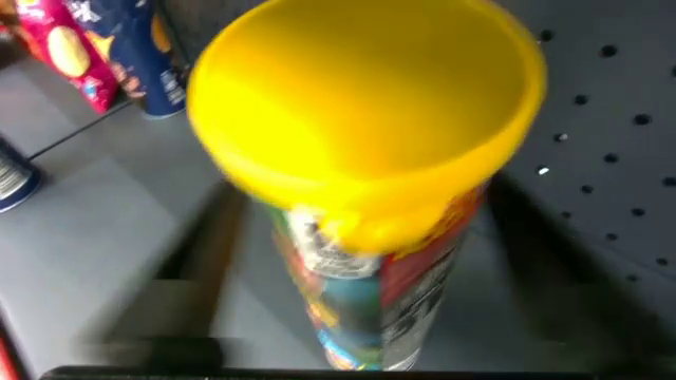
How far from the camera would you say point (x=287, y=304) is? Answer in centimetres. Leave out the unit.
25.4
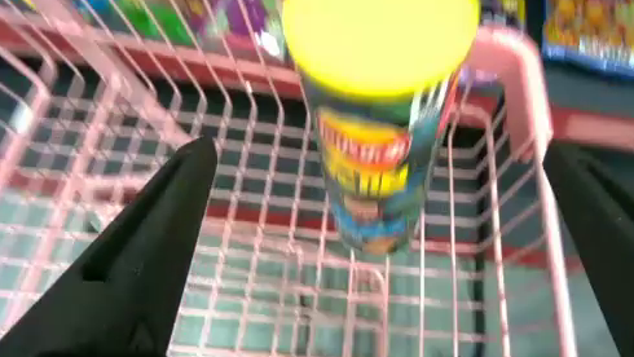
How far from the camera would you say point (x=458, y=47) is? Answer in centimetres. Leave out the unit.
14.9
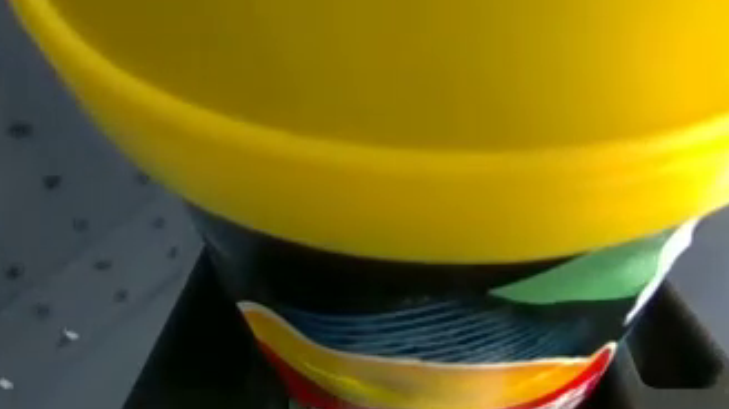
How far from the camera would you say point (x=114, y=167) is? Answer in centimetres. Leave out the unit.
25.8
